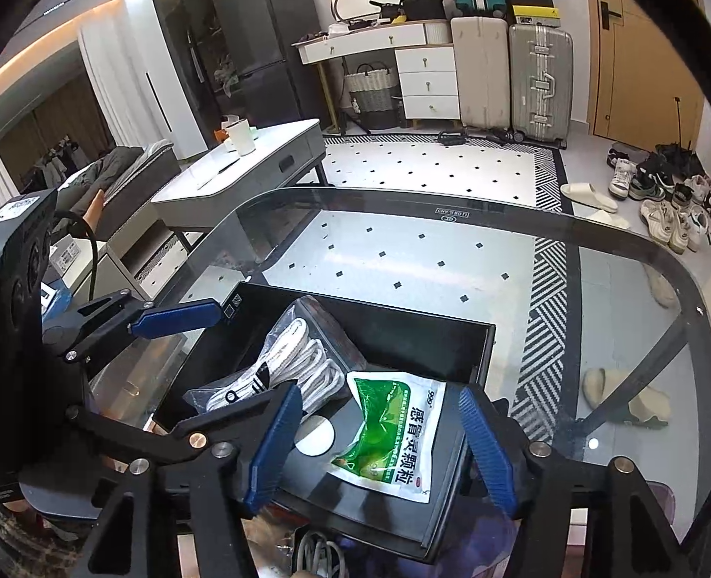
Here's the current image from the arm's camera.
### Say how far the surface at <534, 161> is from the green-and-white medicine sachet at <392, 432>. No need to be exact.
Roughly 1.54 m.

### Report the point-to-point distance between the surface at <283, 193> and the surface at <283, 305>. No need to be exact.
I'd say 0.33 m.

### From the camera's point of view, is the green-and-white medicine sachet at <392, 432> more than 0.07 m away? Answer yes or no.
Yes.

